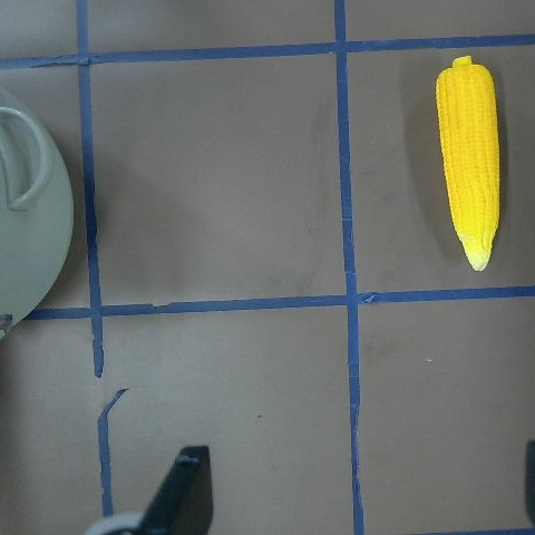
Q: If the end effector travels 200 mm straight along where it's pointed, does it stop short of the corn?
(A) Yes
(B) No
A: (A)
Q: Relative to the hand, does the corn fall on the left or right?
(A) left
(B) right
A: (B)
Q: Should the arm shift up or down, in the image from its camera, to be aimed at the corn?
(A) up
(B) down
A: (A)
